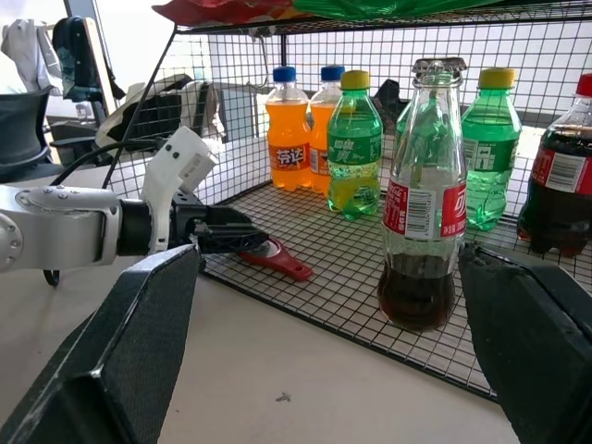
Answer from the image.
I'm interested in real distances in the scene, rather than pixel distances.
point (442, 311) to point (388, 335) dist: 4 centimetres
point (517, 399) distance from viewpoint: 7 centimetres
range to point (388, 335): 26 centimetres
